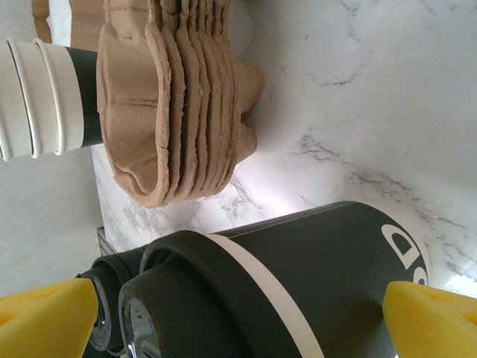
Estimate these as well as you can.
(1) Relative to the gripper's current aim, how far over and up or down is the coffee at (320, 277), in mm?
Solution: Shift 25 millimeters to the right and 7 millimeters up.
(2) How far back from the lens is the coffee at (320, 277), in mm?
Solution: Looks like 91 millimeters.
